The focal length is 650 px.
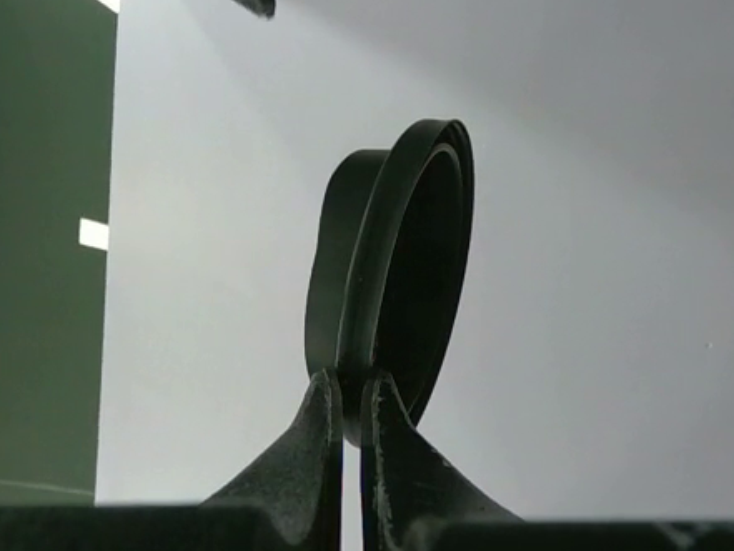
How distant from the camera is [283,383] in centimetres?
74.0

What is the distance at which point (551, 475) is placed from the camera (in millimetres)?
641

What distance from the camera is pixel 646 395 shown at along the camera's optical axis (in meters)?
0.613

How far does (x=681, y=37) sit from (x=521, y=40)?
0.156 meters

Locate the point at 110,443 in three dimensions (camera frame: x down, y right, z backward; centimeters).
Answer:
(21.9, -33.5, -84.2)

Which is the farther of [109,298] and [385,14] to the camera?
[109,298]

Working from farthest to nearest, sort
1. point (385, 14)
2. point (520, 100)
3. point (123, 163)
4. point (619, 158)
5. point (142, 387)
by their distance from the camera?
point (123, 163), point (142, 387), point (385, 14), point (520, 100), point (619, 158)

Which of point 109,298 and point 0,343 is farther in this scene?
point 0,343

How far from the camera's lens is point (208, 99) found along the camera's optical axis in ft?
2.743

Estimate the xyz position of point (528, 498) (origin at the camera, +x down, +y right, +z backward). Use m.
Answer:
(0.224, 0.162, -0.648)

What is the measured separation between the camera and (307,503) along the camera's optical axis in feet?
0.238

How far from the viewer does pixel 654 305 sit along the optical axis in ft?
2.029

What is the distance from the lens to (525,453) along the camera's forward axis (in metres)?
0.654

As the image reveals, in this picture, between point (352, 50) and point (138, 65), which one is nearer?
point (352, 50)

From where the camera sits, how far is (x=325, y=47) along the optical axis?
2.534 ft

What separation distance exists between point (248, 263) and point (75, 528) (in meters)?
0.758

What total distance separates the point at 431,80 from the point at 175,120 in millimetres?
349

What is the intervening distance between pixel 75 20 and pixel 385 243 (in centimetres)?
159.9

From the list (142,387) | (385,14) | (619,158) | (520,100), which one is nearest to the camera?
(619,158)

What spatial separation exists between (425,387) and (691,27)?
590mm

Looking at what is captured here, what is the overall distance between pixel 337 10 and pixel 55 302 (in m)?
1.004

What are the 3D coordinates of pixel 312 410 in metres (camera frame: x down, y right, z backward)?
(0.023, -0.009, -0.110)

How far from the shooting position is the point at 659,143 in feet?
2.073
